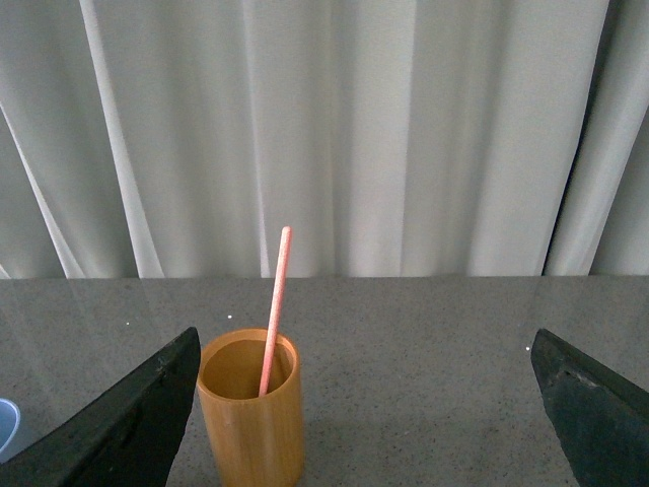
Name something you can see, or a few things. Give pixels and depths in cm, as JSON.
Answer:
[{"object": "holder", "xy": [250, 427], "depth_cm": 29.3}]

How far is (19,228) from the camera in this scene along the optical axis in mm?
641

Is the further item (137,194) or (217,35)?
(137,194)

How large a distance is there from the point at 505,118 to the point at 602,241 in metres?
0.278

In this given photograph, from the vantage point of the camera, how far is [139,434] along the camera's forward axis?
0.075 metres

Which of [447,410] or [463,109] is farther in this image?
[463,109]

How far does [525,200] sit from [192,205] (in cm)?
49.3

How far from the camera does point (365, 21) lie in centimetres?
47.8

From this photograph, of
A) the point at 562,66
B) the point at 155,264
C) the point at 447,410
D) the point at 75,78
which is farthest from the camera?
the point at 155,264

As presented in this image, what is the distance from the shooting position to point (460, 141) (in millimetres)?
557

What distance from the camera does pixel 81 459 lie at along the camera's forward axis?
62 mm

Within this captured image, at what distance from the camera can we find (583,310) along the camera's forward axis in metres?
0.565

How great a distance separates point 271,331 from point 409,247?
34.2 cm

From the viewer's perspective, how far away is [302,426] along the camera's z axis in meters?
0.344

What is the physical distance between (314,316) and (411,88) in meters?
0.324

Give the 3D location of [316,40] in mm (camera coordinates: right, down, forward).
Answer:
(-10, -256, 493)

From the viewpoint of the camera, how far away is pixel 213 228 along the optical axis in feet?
2.115

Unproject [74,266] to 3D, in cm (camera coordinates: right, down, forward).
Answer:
(-40.7, 2.9, 65.0)
